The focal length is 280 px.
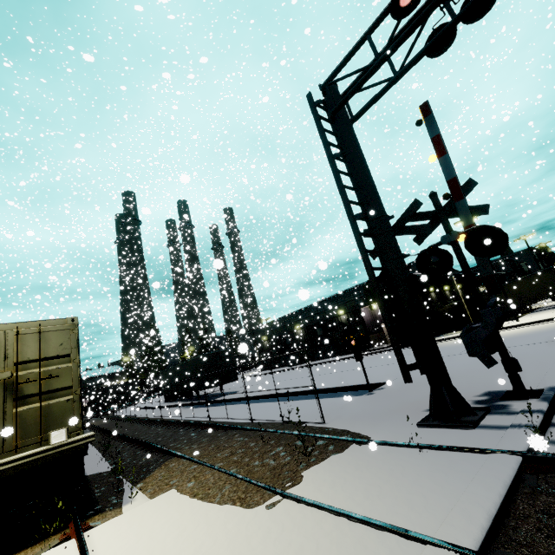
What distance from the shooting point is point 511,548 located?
260 cm

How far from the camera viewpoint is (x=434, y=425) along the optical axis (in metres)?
5.47

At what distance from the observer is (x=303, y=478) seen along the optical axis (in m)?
4.77

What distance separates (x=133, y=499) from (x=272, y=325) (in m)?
42.7

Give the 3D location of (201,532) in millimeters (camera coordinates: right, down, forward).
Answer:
(-1062, 3563, 3885)

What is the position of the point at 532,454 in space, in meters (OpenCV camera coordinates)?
(3.34, 2.33, 3.65)

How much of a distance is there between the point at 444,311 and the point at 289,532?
37.7 metres

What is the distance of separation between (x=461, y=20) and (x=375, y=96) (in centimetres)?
204

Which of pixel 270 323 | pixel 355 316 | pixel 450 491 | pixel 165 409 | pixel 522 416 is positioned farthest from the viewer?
pixel 270 323

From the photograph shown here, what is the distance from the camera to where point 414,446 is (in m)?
4.79

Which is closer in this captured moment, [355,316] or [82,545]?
[82,545]

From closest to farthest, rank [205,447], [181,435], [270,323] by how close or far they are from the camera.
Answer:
[205,447] < [181,435] < [270,323]

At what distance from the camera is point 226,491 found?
4.88m

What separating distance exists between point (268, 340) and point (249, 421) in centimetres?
3876

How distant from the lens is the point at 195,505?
4.76 meters

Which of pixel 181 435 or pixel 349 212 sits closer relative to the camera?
pixel 349 212

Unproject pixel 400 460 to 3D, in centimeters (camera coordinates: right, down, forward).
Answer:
(198, 296, 448)

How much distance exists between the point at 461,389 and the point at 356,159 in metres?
6.86

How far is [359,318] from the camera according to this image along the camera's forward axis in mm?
34906

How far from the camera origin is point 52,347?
6324 mm

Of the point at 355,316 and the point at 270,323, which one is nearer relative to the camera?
the point at 355,316

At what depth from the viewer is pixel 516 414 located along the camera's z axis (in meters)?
5.18

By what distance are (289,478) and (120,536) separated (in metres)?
2.78
